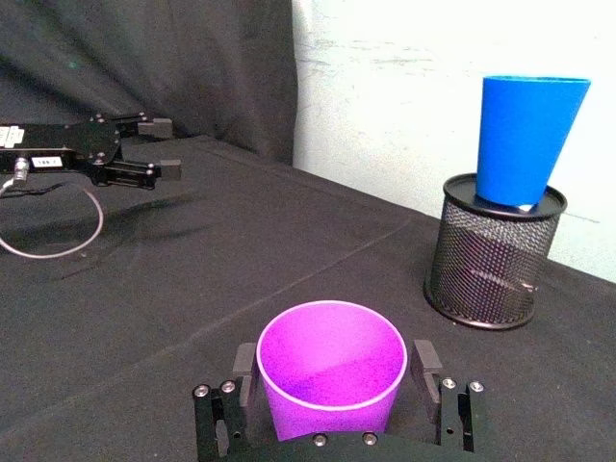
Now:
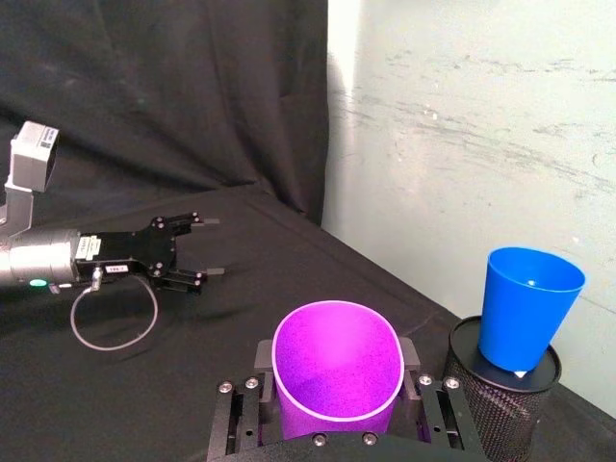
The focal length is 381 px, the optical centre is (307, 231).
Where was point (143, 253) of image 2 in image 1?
[80, 144]
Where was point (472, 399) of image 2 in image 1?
[475, 247]
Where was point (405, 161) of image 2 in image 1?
[364, 102]
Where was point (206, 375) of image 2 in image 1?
[167, 282]
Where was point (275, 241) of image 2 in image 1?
[235, 174]
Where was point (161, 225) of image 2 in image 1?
[101, 120]
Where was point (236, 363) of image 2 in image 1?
[201, 272]
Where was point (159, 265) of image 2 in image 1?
[100, 154]
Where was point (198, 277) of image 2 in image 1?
[150, 167]
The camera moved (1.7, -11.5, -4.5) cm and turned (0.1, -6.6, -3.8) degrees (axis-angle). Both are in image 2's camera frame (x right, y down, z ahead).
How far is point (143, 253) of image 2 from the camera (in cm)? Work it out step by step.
In image 1: (80, 144)
Lens distortion: small
Without the rotation = (80, 144) rotated by (-0.1, 6.6, 3.8) degrees = (142, 137)
Disparity in y = 137 - 253 = -116 px
Pixels from centre = 137 - 231 = -94 px
Depth = (focal length * move down - pixels from centre * move ahead) / disparity = (381 * (-11.5) - (-94) * (-4.5)) / (-116) = (-4381.5 - 423) / (-116) = -4804.5 / (-116) = 41.4 cm
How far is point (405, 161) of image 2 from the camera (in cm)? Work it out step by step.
In image 1: (364, 102)
Lens distortion: small
Without the rotation = (364, 102) rotated by (-0.1, 6.6, 3.8) degrees = (419, 105)
Disparity in y = 105 - 161 = -56 px
Pixels from centre = 105 - 231 = -126 px
Depth = (focal length * move down - pixels from centre * move ahead) / disparity = (381 * (-11.5) - (-126) * (-4.5)) / (-56) = (-4381.5 - 567) / (-56) = -4948.5 / (-56) = 88.4 cm
